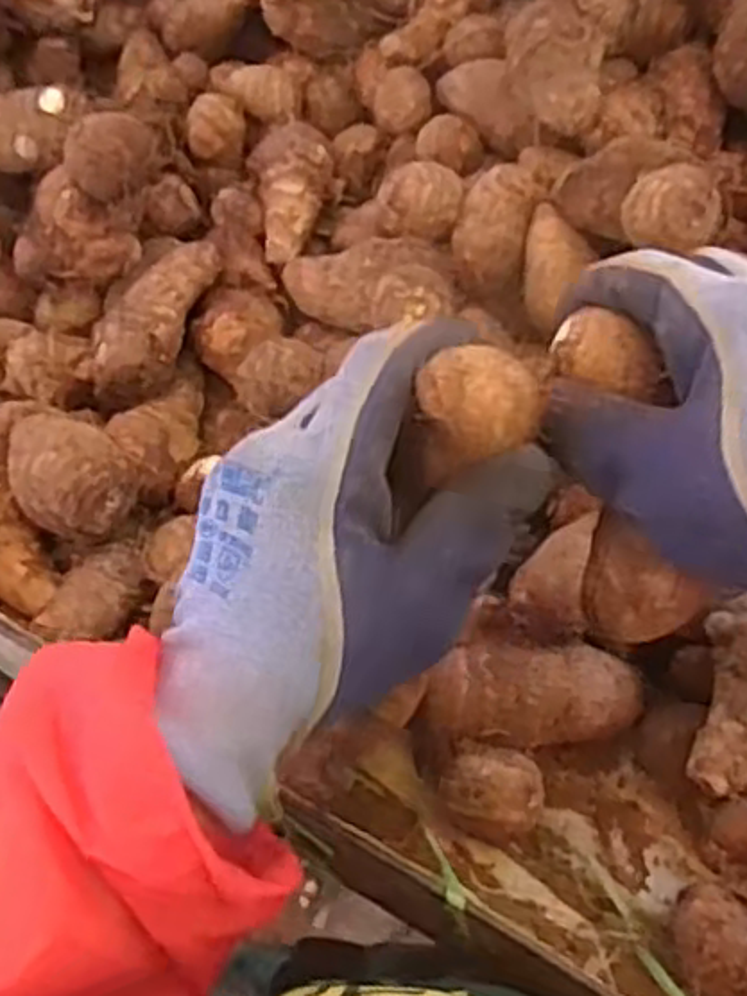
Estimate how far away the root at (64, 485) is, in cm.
47.8
